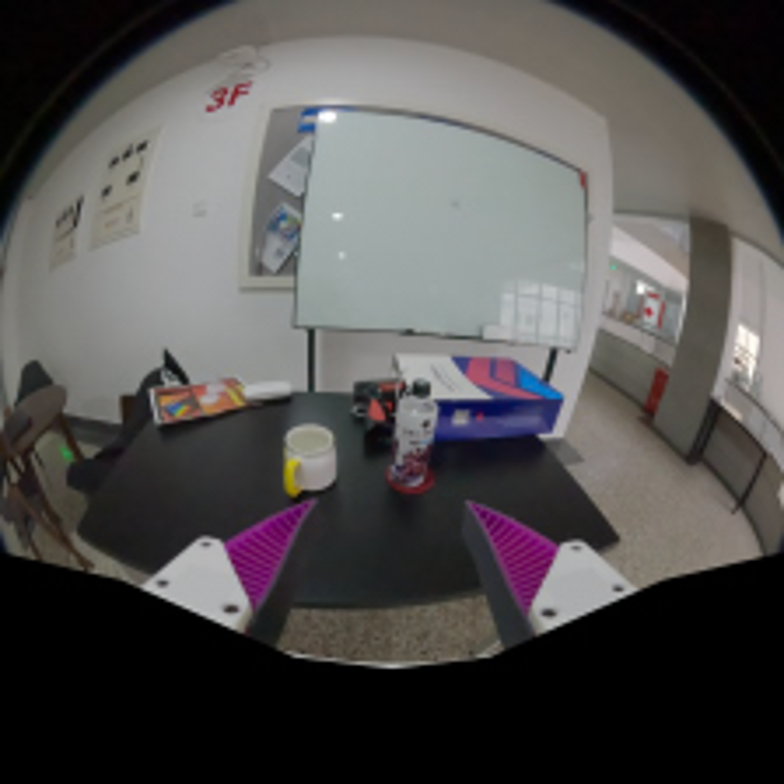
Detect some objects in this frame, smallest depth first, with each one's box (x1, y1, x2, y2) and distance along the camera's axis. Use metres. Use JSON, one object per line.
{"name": "plastic bottle", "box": [388, 378, 438, 486], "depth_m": 0.461}
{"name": "white mug", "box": [284, 424, 336, 497], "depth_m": 0.519}
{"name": "blue cardboard box", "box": [392, 354, 564, 441], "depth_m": 0.680}
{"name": "black and red object", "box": [354, 378, 406, 434], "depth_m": 0.724}
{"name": "whiteboard", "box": [294, 108, 588, 350], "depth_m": 0.960}
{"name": "bulletin board", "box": [238, 105, 312, 287], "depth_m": 1.137}

